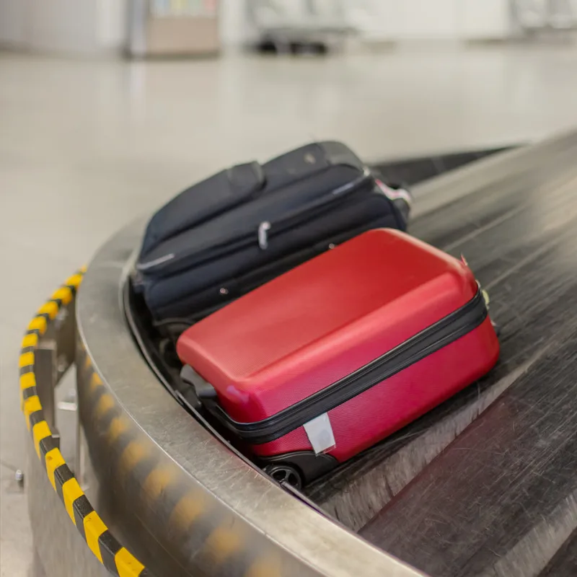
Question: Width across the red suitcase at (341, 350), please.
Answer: approx. 0.31 m

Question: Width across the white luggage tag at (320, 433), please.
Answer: approx. 0.04 m

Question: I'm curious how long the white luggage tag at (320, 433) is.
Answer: approx. 0.06 m

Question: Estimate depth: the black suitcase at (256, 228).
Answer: approx. 2.07 m

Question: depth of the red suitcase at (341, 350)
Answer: approx. 1.63 m

